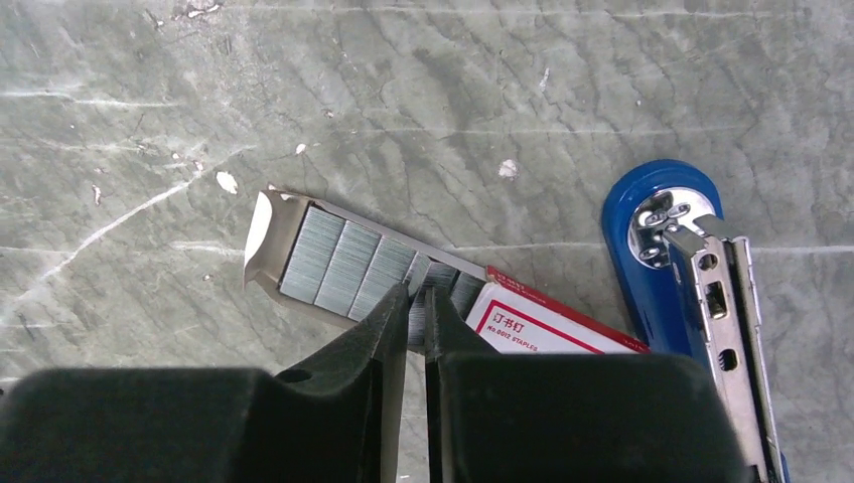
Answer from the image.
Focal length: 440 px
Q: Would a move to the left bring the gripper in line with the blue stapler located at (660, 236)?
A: No
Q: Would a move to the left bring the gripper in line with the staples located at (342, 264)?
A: Yes
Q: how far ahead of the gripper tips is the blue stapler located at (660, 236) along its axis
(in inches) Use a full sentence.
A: Along where the gripper points, the separation between its tips and the blue stapler located at (660, 236) is 0.3 inches.
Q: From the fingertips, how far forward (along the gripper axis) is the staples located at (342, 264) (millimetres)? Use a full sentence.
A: The forward distance from the fingertips along the approach axis to the staples located at (342, 264) is 10 millimetres.
